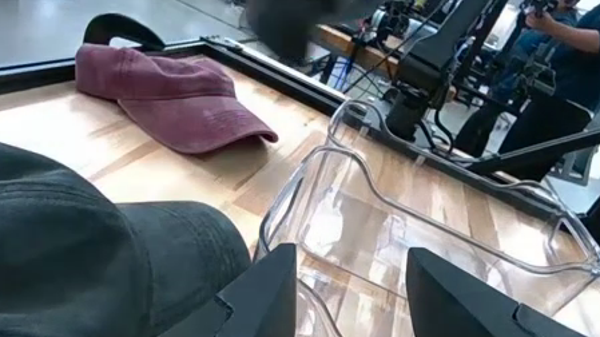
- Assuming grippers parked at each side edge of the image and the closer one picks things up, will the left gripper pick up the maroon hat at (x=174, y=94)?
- yes
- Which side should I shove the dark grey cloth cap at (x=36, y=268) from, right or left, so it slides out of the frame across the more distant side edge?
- left
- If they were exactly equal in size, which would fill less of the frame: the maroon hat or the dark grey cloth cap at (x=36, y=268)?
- the maroon hat
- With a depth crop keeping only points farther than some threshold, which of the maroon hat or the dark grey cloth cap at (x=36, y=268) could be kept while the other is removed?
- the maroon hat
